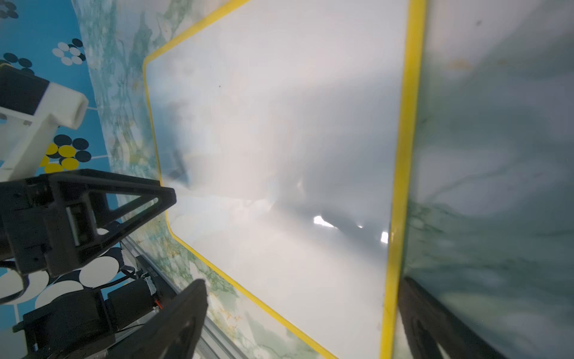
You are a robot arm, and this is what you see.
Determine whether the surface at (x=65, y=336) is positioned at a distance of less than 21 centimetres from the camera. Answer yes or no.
no
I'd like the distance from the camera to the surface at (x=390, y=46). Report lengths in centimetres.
8.2
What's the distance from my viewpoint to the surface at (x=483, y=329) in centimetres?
7.9
